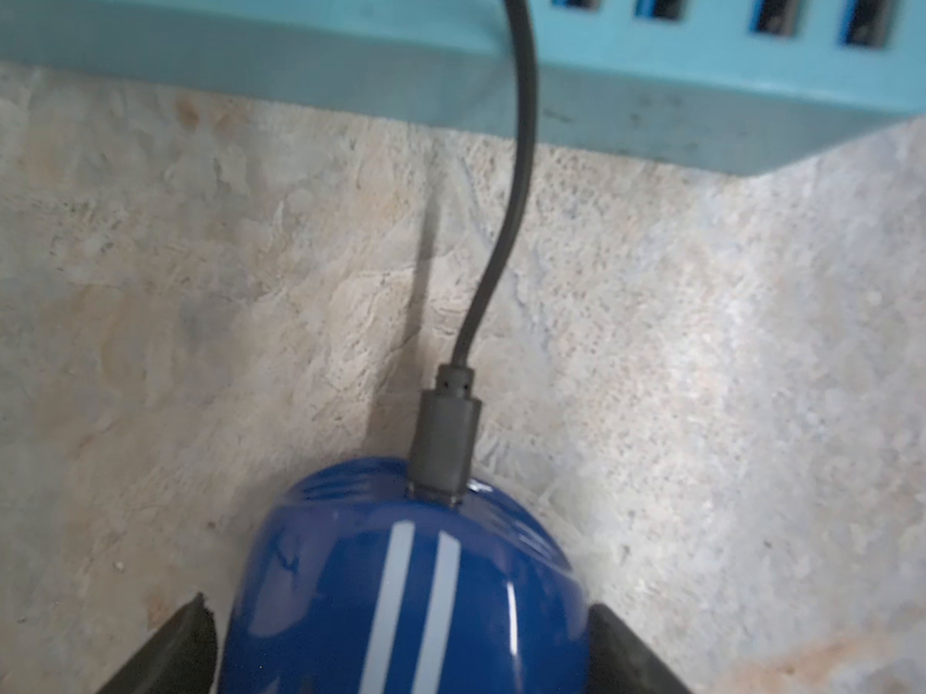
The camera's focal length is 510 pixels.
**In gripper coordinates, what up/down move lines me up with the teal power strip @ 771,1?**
up 9.3 cm

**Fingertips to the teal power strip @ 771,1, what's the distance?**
10.3 cm

